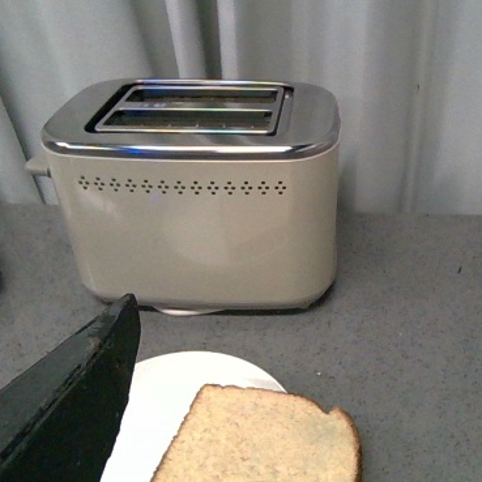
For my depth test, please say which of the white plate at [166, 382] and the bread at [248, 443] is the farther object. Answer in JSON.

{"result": "white plate"}

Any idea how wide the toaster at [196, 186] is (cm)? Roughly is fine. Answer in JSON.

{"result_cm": 24}

